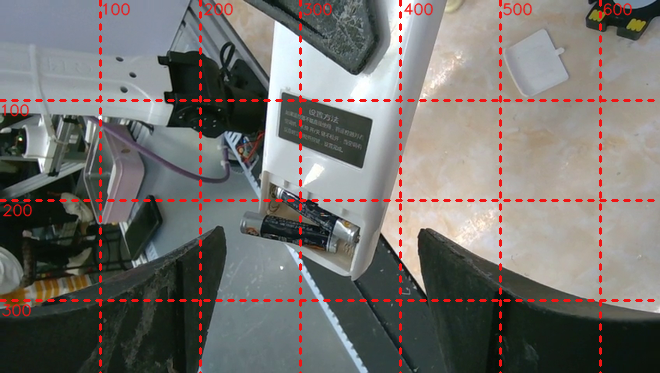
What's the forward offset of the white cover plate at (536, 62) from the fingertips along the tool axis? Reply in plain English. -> To be level with the white cover plate at (536, 62), the gripper must still advance 18.4 cm.
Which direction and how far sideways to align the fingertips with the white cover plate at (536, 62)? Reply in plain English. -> The lateral shift required before the jaws line up with the white cover plate at (536, 62) is 18.0 cm to the right.
